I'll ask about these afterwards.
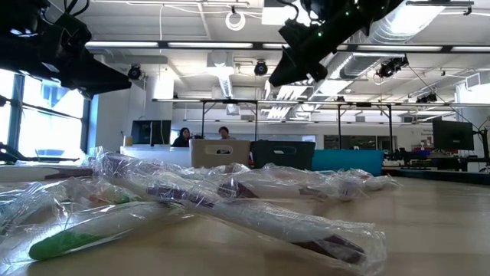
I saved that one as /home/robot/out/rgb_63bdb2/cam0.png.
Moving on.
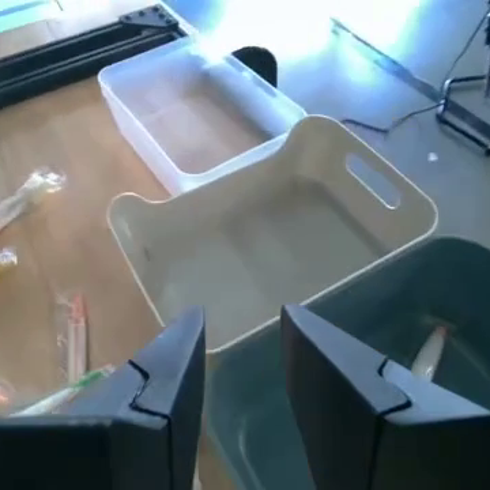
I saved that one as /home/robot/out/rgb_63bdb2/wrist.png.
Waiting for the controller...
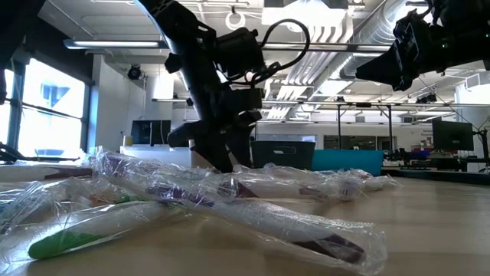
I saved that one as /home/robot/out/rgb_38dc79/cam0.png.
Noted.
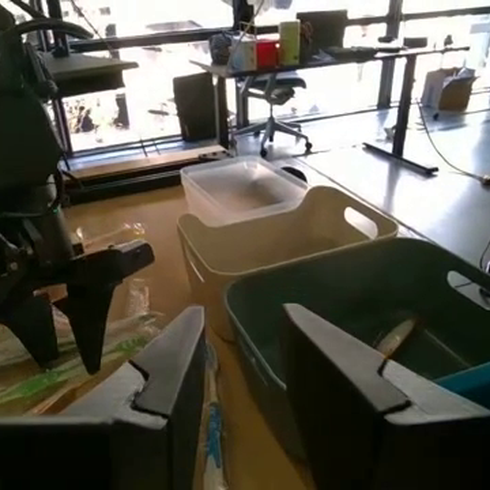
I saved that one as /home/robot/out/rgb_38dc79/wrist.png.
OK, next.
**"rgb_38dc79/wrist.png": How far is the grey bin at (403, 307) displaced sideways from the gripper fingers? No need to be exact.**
right by 17 centimetres

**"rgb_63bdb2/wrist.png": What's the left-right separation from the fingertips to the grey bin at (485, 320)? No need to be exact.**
right by 17 centimetres

